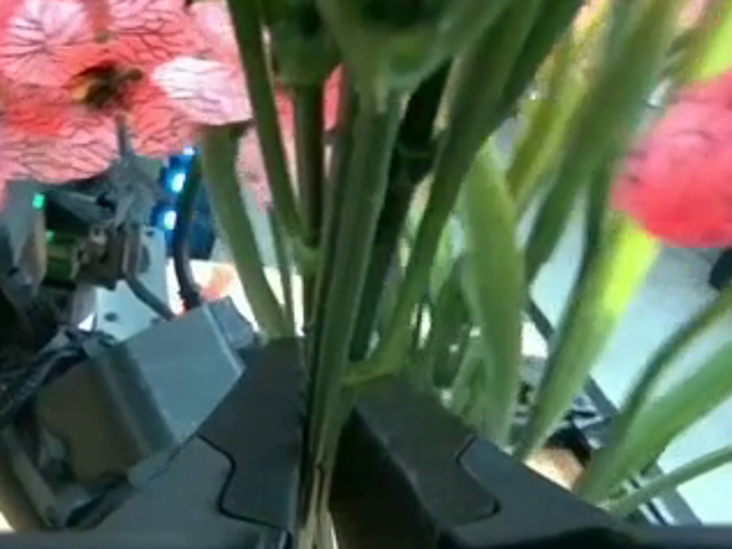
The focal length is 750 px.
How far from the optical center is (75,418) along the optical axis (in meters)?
0.206

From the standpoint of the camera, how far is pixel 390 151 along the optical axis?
0.074m

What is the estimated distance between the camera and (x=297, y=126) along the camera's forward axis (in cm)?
7.8

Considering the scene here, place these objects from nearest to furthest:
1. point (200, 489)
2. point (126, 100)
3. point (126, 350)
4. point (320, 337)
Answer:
point (200, 489), point (320, 337), point (126, 100), point (126, 350)

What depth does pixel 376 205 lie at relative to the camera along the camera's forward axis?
76mm

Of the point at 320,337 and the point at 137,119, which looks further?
the point at 137,119

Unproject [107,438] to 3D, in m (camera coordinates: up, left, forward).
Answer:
(-0.046, 0.072, 0.202)

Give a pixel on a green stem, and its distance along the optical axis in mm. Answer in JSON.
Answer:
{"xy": [348, 214], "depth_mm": 77}

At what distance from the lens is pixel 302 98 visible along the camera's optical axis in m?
0.075

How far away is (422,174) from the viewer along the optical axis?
7.8cm

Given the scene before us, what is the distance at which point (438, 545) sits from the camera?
0.061 metres

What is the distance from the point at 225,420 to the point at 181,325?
0.139m

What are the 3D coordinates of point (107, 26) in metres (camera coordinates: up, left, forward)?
(0.037, 0.038, 0.107)

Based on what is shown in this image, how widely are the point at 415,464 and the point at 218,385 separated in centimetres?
15.2

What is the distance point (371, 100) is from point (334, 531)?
5.4cm

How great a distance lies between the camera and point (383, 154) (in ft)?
0.240

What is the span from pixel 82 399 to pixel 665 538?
19.0cm

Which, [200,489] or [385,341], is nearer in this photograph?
[200,489]
